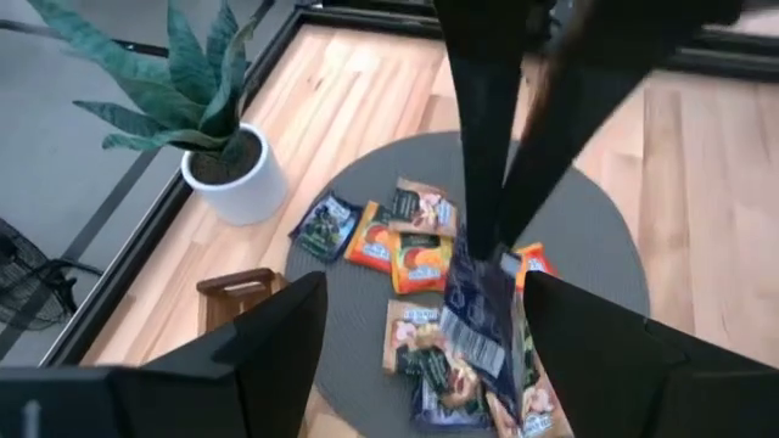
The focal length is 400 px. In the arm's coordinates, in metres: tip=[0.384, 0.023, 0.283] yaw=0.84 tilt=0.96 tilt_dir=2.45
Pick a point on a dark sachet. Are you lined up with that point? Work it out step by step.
Dark sachet: pixel (480, 292)
Spot straight below the gripper: (423, 432)
Offset right in the image ≈ 0.015 m
Offset up in the image ≈ 0.004 m
Image right, in the arm's axes = (cos(yaw), sin(yaw)) = (cos(0.84), sin(0.84)) = (0.667, 0.745)
Image up, in the arm's axes = (-sin(yaw), cos(yaw)) = (-0.745, 0.667)
Move = offset right × image right + offset up × image up = 0.015 × (0.667, 0.745) + 0.004 × (-0.745, 0.667) = (0.007, 0.014) m
New position = tip + move = (0.384, 0.023) + (0.007, 0.014) = (0.391, 0.037) m
Distance to move = √(0.007² + 0.014²) = 0.016 m
Lined up (within 0.02 m)? 0.016 < 0.02, so yes
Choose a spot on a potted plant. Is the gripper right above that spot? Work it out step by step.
Potted plant: pixel (185, 91)
Spot straight below the gripper: (423, 432)
Offset right in the image ≈ -0.201 m
Offset up in the image ≈ 0.245 m
Image right, in the arm's axes = (cos(yaw), sin(yaw)) = (cos(0.84), sin(0.84)) = (0.667, 0.745)
Image up, in the arm's axes = (-sin(yaw), cos(yaw)) = (-0.745, 0.667)
Move = offset right × image right + offset up × image up = -0.201 × (0.667, 0.745) + 0.245 × (-0.745, 0.667) = (-0.317, 0.014) m
New position = tip + move = (0.384, 0.023) + (-0.317, 0.014) = (0.067, 0.037) m
Distance to move = √((-0.317)² + 0.014²) = 0.317 m
Lined up (within 0.02 m)? 0.317 ≥ 0.02, so no
